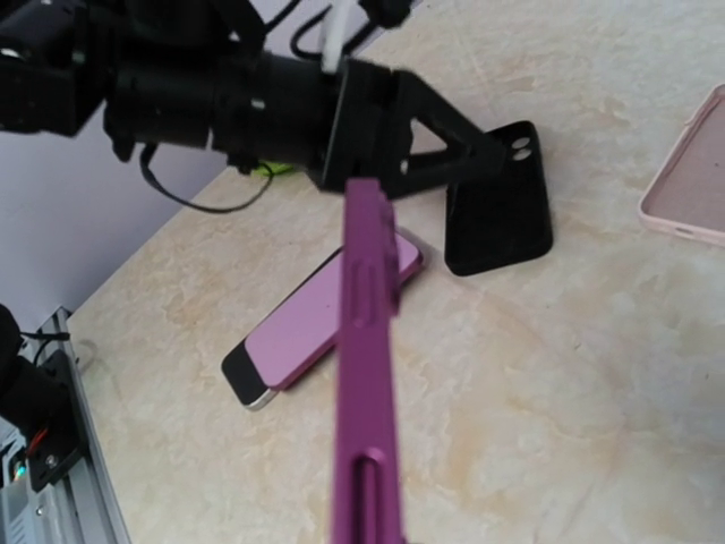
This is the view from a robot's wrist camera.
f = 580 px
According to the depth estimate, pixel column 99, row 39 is 25 cm from the camera.
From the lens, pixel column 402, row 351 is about 38 cm away.
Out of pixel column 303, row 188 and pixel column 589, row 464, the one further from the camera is pixel column 303, row 188.
